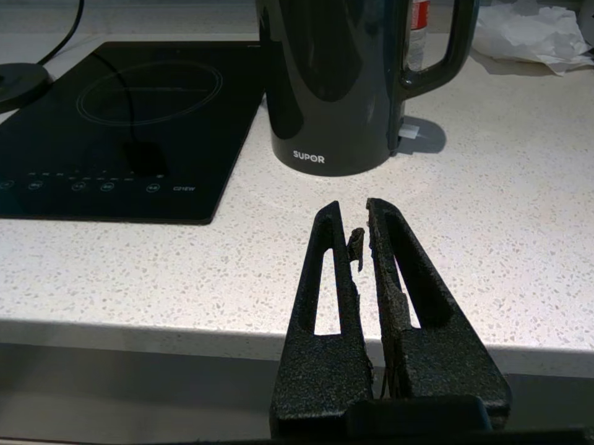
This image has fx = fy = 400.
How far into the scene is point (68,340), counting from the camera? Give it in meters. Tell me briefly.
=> From the lens, point (68,340) is about 0.320 meters away.
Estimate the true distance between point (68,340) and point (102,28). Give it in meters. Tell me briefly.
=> The Euclidean distance from point (68,340) to point (102,28) measures 0.630 meters.
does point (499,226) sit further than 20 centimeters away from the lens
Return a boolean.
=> true
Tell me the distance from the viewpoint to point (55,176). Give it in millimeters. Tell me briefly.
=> Point (55,176) lies at roughly 427 millimeters from the camera.
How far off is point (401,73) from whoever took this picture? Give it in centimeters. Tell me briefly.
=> Point (401,73) is at a depth of 35.7 centimeters.
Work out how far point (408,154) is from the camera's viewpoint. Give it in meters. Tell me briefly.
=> Point (408,154) has a depth from the camera of 0.422 meters.
